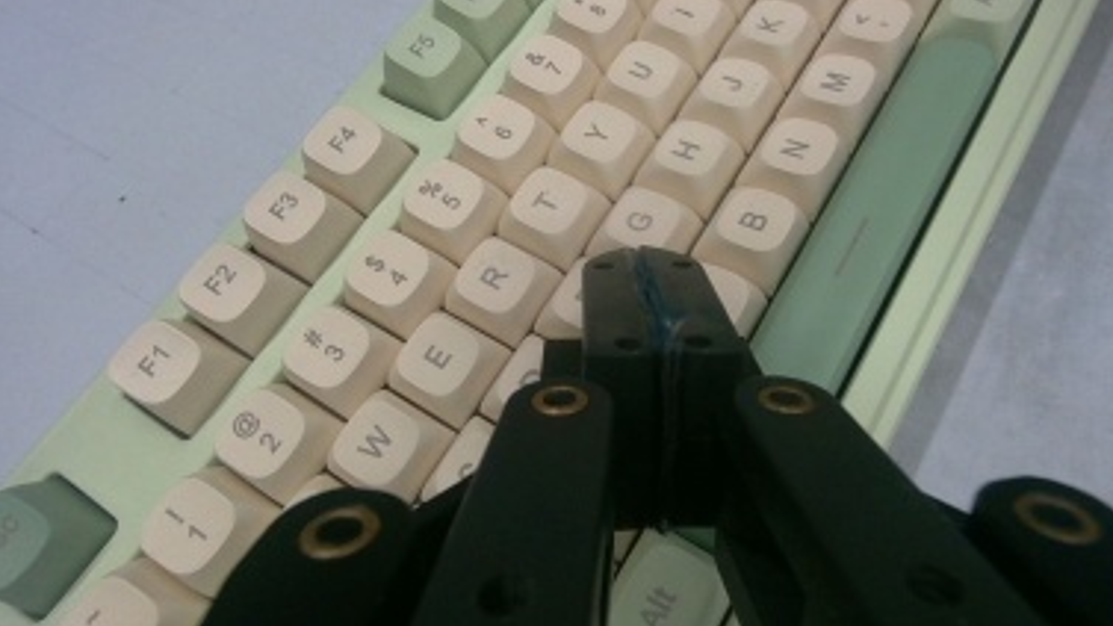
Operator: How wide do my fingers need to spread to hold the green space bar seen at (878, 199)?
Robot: 1.7 centimetres
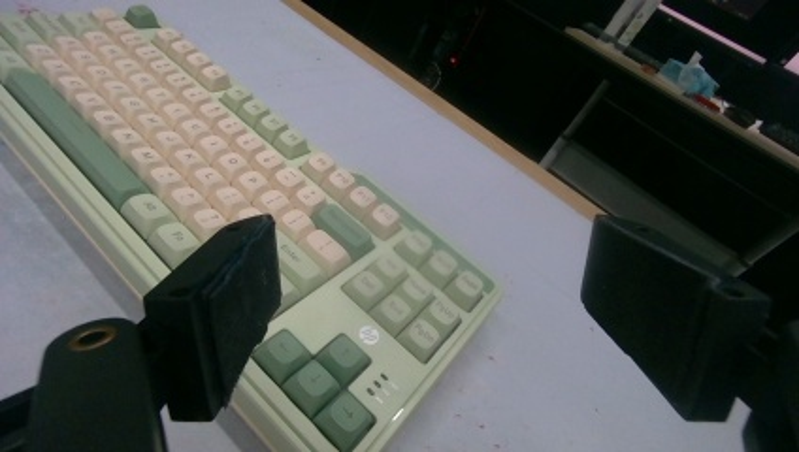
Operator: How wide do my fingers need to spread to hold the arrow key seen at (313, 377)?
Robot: 1.7 centimetres
